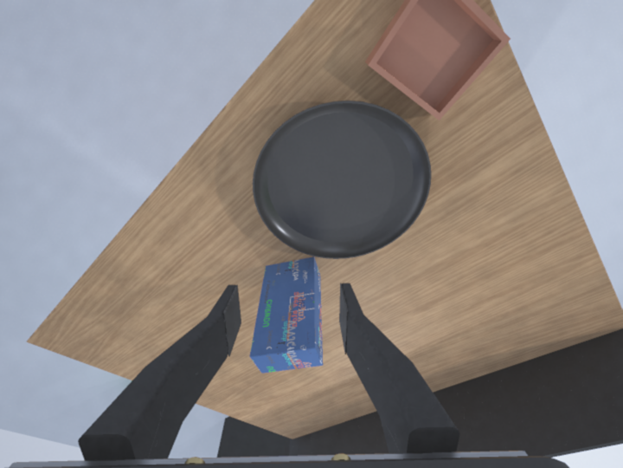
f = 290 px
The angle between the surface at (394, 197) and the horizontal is 0°.
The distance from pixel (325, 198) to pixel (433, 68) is 17.2 centimeters.
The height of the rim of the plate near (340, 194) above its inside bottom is 1.8 centimeters.
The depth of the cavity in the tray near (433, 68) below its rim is 1.5 centimeters.
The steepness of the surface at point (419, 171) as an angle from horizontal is 40°.
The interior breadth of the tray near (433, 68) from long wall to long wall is 7.0 centimeters.
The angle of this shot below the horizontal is 52°.
